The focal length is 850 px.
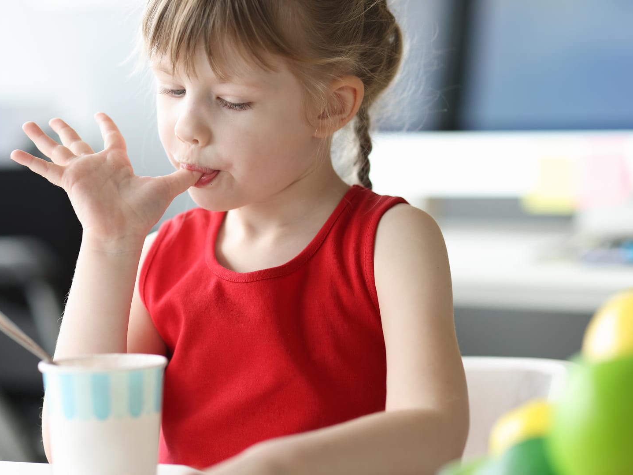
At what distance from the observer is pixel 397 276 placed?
2.38 feet

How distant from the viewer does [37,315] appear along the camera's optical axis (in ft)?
6.59

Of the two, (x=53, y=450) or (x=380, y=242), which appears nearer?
(x=53, y=450)

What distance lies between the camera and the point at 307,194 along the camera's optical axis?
33.4 inches

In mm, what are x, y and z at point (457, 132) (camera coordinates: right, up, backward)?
(303, 227, -1853)

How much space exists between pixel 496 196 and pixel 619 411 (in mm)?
1956

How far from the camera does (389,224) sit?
0.77 metres

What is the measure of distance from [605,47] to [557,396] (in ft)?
5.05

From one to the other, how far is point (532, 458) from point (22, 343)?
1.22 ft

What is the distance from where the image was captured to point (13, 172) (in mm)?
2115

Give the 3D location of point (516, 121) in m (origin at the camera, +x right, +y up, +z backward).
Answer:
(0.42, 0.24, -1.81)

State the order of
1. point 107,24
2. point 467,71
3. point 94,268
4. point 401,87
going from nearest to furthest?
point 94,268 < point 401,87 < point 467,71 < point 107,24

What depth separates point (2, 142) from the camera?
9.55 ft

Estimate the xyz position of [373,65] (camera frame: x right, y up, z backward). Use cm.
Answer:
(6, 18, -87)

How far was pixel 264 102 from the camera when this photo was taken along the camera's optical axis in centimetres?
75

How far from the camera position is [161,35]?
2.46 feet

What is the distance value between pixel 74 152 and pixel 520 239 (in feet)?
4.70

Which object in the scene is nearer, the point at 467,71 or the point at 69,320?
the point at 69,320

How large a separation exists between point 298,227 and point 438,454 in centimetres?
33

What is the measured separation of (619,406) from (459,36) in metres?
1.63

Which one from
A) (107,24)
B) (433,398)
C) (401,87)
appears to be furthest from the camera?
(107,24)

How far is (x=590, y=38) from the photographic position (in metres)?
1.73
